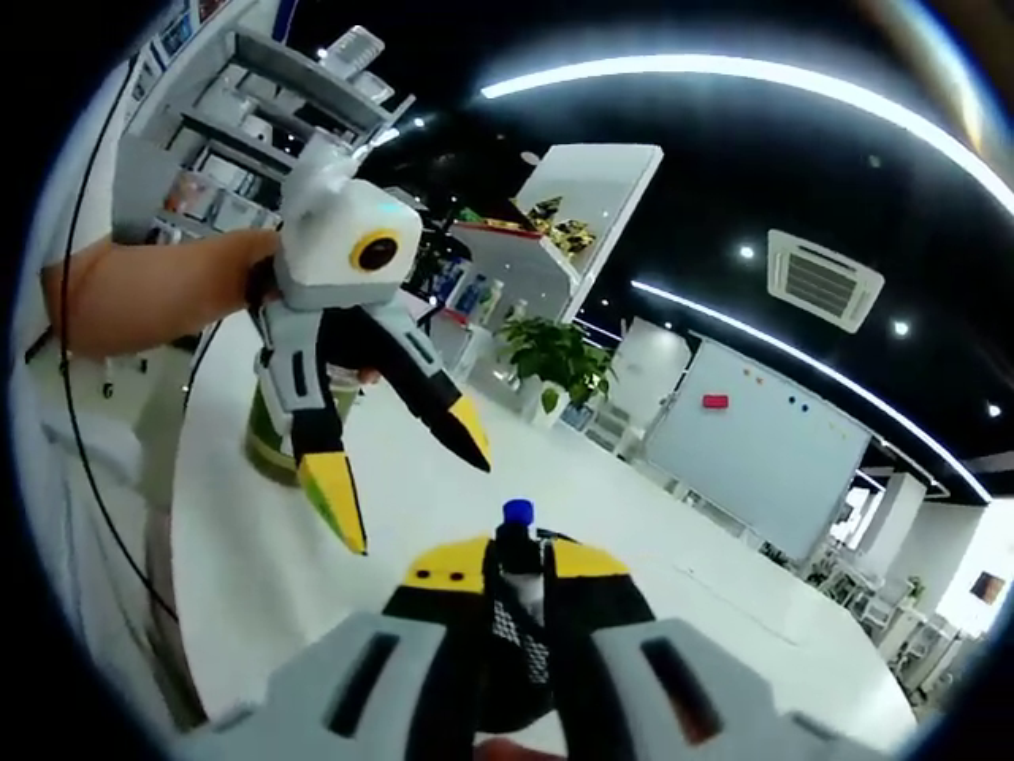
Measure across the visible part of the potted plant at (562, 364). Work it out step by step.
Physical size ≈ 27.3 cm
Opposite edges: (518, 377), (607, 353)
Apparent size = √((607 − 518)² + (377 − 353)²) = 92 px
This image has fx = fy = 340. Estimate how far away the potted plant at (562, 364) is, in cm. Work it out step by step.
Distance from the camera = focal length × physical size / apparent size = 340 × 27.3 / 92 = 100.9 cm
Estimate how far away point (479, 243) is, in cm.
139.2
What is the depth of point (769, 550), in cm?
209.3
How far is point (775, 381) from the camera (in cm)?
107.5
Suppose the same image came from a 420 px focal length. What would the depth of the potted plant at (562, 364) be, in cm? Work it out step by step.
Distance from the camera = focal length × physical size / apparent size = 420 × 27.3 / 92 = 124.6 cm
